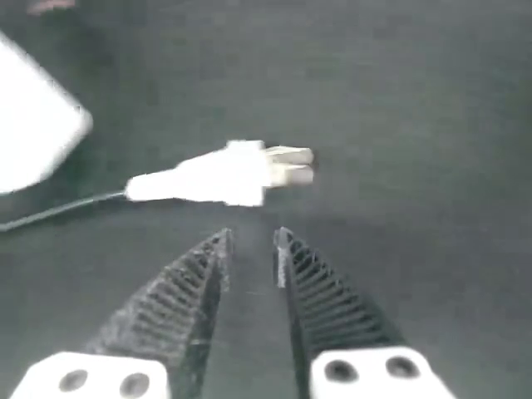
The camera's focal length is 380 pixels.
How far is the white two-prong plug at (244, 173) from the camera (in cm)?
13.5
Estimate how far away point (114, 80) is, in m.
0.126
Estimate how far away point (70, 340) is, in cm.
15.1
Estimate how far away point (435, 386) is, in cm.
7.2
